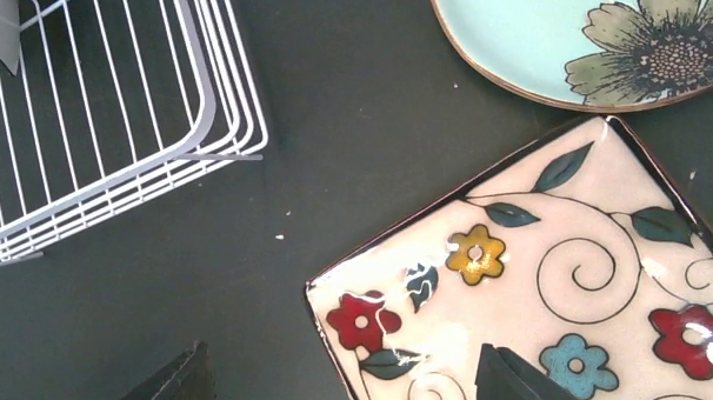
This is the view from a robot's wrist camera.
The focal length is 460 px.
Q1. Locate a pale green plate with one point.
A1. (548, 11)

